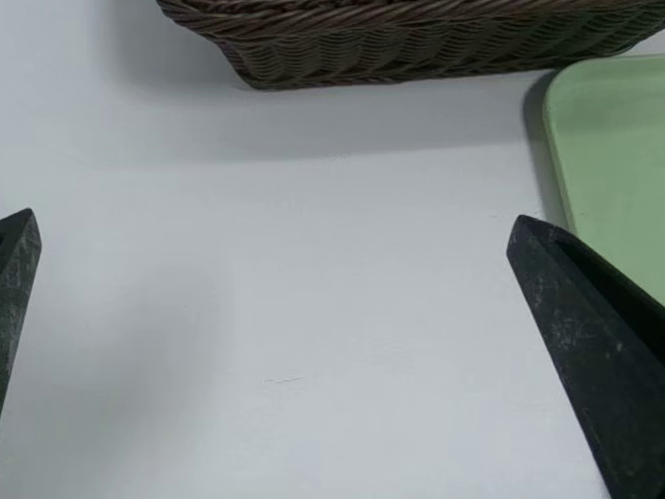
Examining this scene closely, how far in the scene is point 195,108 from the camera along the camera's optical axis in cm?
38.3

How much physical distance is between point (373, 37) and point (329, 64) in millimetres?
36

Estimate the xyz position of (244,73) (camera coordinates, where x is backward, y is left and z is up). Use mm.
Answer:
(-370, 52, 102)

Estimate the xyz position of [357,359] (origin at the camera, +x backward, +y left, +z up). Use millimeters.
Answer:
(-323, -11, -55)

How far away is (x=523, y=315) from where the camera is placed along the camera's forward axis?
0.34 meters

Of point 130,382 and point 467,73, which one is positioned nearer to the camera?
point 130,382

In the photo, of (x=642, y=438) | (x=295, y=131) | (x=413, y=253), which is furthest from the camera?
(x=295, y=131)

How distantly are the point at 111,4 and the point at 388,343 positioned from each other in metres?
0.29

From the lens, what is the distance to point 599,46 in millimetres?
375

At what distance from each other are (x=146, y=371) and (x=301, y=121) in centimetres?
17.1

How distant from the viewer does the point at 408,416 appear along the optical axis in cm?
31.3

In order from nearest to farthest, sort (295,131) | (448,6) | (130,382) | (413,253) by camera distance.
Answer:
(448,6) → (130,382) → (413,253) → (295,131)

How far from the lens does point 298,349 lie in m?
0.32

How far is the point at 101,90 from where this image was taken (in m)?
0.39

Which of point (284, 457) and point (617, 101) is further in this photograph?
point (617, 101)

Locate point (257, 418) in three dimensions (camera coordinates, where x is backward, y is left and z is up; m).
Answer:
(-0.309, 0.037, -0.082)

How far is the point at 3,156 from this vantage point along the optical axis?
0.36 m

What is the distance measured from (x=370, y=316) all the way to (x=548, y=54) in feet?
0.59

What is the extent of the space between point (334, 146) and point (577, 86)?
5.54 inches

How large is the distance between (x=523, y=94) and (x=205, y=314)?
0.737ft

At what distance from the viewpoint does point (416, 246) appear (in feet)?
1.15

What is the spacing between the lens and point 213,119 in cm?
38.0
